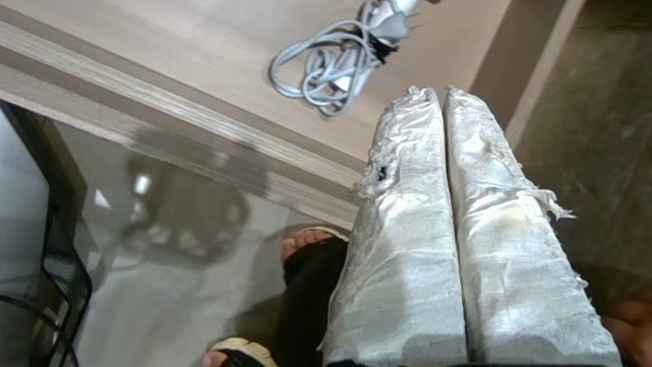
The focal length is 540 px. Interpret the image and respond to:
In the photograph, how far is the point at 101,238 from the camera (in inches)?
32.63

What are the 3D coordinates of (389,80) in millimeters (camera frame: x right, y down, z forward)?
(72, -118, 602)

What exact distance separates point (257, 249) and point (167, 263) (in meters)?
0.14

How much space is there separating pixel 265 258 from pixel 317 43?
0.39m

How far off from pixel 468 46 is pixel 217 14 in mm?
285

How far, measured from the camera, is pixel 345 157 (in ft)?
1.98

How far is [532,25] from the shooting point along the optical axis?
555 millimetres

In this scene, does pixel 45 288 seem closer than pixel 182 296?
Yes

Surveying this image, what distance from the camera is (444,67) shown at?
0.61 metres

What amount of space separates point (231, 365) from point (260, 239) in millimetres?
182

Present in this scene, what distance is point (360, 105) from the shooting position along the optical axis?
0.60 meters

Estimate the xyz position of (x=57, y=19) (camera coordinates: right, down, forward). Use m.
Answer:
(-0.245, -0.152, 0.514)

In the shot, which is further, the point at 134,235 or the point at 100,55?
the point at 134,235

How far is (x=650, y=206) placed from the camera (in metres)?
0.48

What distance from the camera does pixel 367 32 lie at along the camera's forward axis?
0.56 meters

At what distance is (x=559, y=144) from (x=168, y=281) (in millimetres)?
601

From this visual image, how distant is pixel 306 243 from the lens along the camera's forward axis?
0.81 m

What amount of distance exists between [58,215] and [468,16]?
50.4cm

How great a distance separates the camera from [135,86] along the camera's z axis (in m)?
0.48

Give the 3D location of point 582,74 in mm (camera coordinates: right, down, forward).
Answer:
(316, -134, 624)

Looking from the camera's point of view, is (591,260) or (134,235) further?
(134,235)
